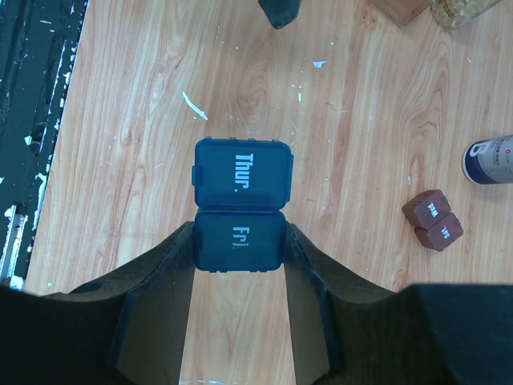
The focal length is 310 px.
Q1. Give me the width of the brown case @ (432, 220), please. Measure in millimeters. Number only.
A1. 44

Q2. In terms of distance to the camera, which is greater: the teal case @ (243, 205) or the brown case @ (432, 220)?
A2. brown case

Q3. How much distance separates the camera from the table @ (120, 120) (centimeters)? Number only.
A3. 28.2

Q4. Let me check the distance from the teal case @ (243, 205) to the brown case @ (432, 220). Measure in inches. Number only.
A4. 10.7

